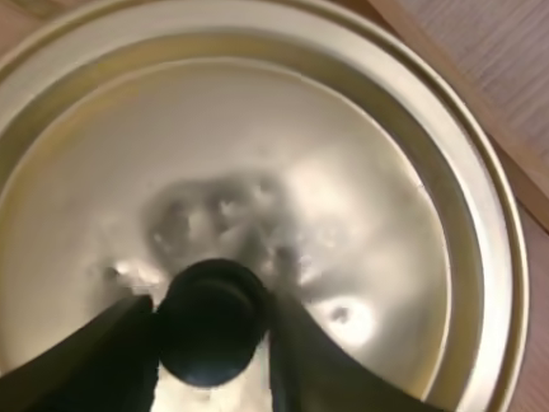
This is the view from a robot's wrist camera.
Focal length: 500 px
Q1. In this picture, how far from the camera is the spot at pixel (494,171)? Round it. Tell me briefly.
A1. Close to 14 cm.

Q2. Give me the depth of the lid located at (275,144). Round it. Tell me briefly.
A2. It's roughly 14 cm from the lens.

Q3. In the actual world, the spot at pixel (412,226) is how far from the lid located at (275,144)? Round it. Tell me briefly.
A3. It comes to 5 cm.

Q4. What's the as-the-crow-flies distance from the spot at pixel (444,257) to the spot at pixel (29,258)? Round it. Tell me briefly.
A4. Approximately 12 cm.

Q5. Find the distance between the spot at pixel (444,257) and the camera. Round it. Tell me briefly.
A5. That's 14 cm.

